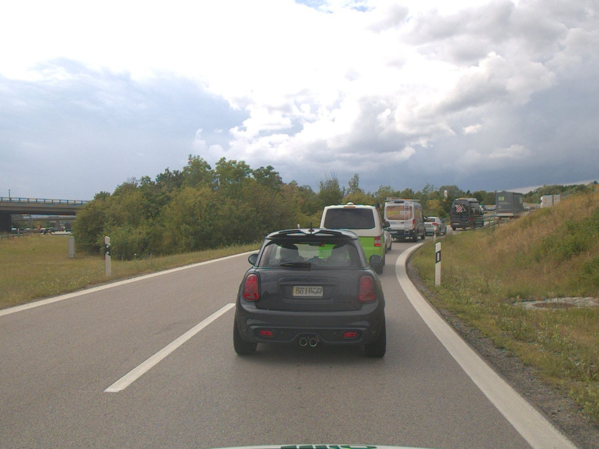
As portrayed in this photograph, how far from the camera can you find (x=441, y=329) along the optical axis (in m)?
8.99

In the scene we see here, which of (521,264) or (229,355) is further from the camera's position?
(521,264)

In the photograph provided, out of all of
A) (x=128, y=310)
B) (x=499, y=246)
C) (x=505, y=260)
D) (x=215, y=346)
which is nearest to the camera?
(x=215, y=346)

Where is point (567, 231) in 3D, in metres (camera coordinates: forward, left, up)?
(20.52, -9.09, -0.21)

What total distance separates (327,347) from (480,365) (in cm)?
171

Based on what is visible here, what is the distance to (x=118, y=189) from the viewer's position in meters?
50.9

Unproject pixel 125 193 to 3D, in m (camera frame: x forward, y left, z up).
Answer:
(51.02, 14.68, 2.51)

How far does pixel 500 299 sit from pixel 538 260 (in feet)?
25.9

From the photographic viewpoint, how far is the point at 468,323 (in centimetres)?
942

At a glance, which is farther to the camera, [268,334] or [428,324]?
[428,324]

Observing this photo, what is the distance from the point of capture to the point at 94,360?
21.7ft

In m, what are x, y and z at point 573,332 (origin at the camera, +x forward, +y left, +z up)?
(7.59, -3.43, -1.29)

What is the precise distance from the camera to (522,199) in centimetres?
7643

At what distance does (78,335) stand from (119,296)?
4310 millimetres

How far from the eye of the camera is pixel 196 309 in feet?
34.2

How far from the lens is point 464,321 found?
9633mm

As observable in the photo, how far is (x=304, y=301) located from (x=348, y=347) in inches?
34.2

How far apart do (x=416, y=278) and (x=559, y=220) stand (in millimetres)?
9541

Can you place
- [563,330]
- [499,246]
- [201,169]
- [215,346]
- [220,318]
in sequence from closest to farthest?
[215,346] < [563,330] < [220,318] < [499,246] < [201,169]

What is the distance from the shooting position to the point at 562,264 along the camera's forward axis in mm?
16159

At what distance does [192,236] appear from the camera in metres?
39.9

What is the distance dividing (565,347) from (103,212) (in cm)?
3941

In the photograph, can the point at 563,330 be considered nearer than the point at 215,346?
No
